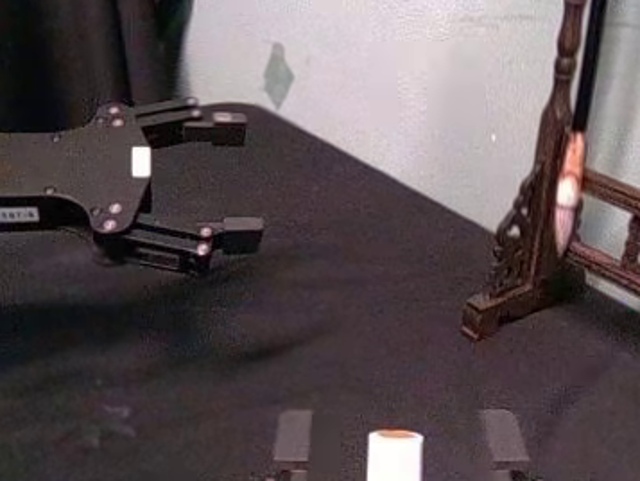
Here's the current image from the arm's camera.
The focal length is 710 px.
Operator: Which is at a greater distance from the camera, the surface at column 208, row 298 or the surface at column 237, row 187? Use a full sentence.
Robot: Of the surface at column 208, row 298 and the surface at column 237, row 187, the one with the larger depth is the surface at column 237, row 187.
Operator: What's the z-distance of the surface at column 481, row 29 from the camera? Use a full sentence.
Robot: The depth at the surface at column 481, row 29 is 509 millimeters.
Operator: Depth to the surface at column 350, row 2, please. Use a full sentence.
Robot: Seen from the camera, the surface at column 350, row 2 lies at a depth of 638 millimeters.
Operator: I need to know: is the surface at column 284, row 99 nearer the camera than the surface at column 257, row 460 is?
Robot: no
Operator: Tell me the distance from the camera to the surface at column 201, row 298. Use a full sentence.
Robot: The image puts the surface at column 201, row 298 at a depth of 480 millimeters.
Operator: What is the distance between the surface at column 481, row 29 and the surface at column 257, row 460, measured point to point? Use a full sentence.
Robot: The Euclidean distance from the surface at column 481, row 29 to the surface at column 257, row 460 measures 341 millimeters.
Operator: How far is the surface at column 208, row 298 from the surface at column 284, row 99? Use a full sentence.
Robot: The 3D distance between the surface at column 208, row 298 and the surface at column 284, row 99 comes to 373 millimeters.
